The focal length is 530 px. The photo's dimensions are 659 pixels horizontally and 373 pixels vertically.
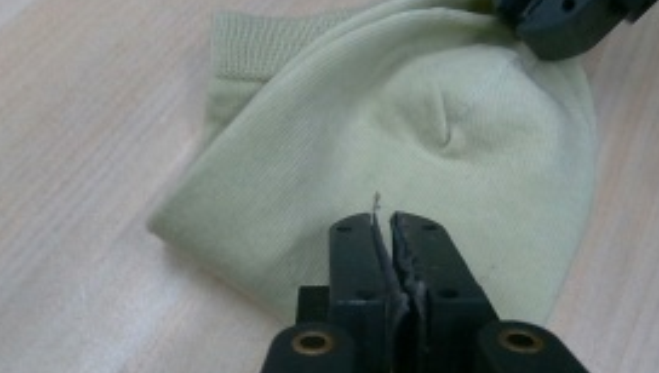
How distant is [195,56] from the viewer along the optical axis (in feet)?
0.47

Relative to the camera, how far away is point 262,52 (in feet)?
0.46

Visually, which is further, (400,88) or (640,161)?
(640,161)

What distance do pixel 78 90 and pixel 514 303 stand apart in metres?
0.12

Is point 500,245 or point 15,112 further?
point 15,112

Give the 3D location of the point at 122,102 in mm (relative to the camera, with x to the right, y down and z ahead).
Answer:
(-52, -21, 134)

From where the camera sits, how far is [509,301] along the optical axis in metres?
0.10

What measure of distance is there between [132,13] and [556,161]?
0.377ft

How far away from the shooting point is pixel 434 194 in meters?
0.11

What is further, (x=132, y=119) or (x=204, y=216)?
(x=132, y=119)

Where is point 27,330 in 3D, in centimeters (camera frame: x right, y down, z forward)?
(-6.4, 3.0, 11.0)

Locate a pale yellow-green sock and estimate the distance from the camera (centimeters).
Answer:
[410,122], 11.4 centimeters

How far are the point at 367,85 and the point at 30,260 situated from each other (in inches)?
3.27

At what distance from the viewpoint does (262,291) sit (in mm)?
101

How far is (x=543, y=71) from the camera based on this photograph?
0.12 meters

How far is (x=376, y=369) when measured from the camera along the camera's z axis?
73 mm

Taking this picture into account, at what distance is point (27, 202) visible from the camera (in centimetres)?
12.2

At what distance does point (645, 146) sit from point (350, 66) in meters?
0.09
